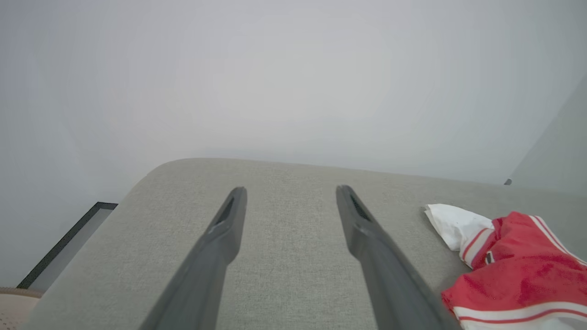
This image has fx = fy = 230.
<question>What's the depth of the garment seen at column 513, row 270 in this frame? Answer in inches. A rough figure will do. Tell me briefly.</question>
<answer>In camera coordinates, the garment seen at column 513, row 270 has a depth of 9 inches.</answer>
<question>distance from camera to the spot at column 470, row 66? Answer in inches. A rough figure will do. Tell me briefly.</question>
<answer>From the lens, the spot at column 470, row 66 is about 21 inches away.</answer>
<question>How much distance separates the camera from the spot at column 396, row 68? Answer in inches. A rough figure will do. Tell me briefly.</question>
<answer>The spot at column 396, row 68 sits 21 inches from the camera.</answer>
